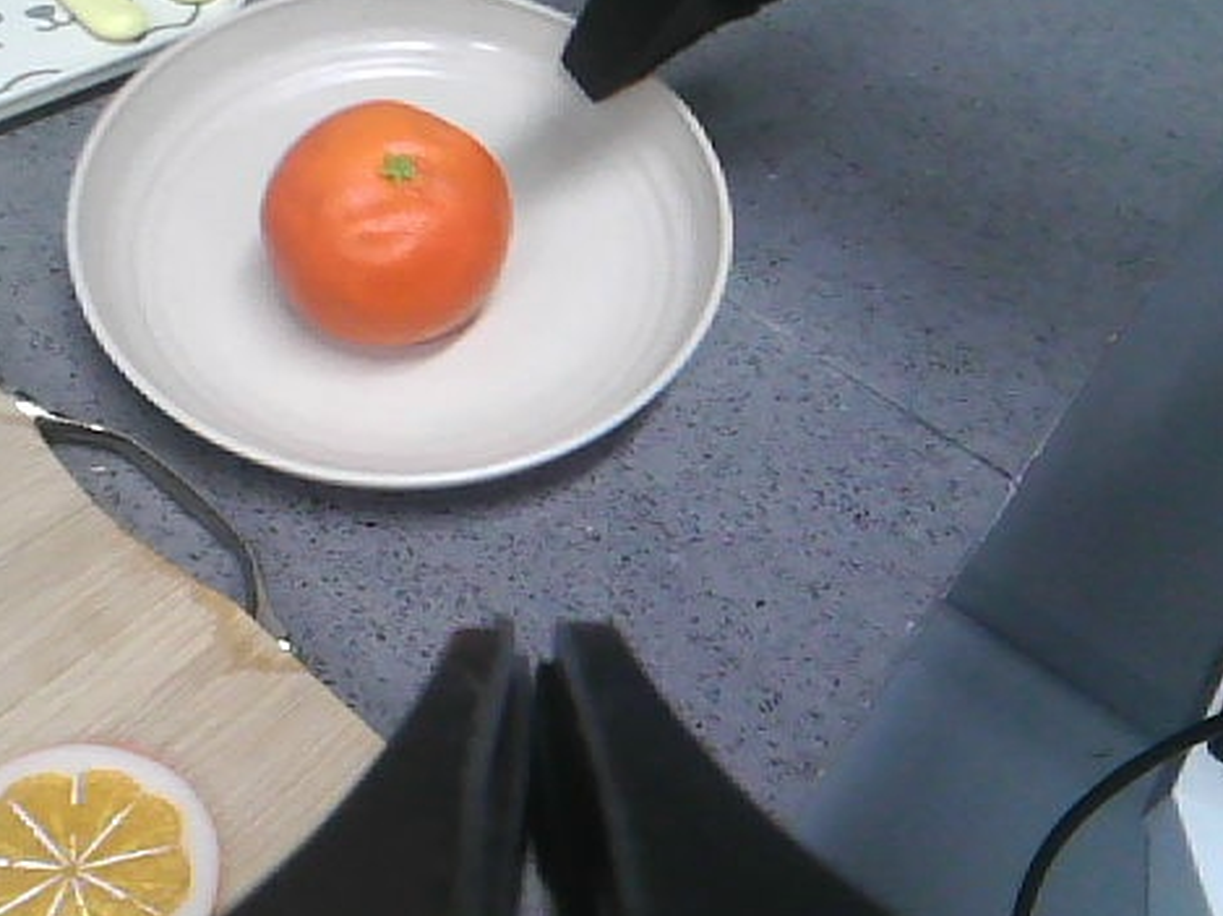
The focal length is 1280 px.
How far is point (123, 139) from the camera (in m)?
0.40
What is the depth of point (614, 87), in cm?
42.8
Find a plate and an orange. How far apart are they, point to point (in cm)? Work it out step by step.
Plate: at (595, 314), depth ≈ 42.4 cm
Orange: at (387, 207), depth ≈ 35.8 cm
Gap in the image plane ≈ 6.7 cm
Depth gap = 42.4 − 35.8 = 6.6 cm
Total distance = √(gap in the image plane² + depth gap²) = √(6.7² + 6.6²) = 9.4 cm
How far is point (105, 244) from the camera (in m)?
0.38
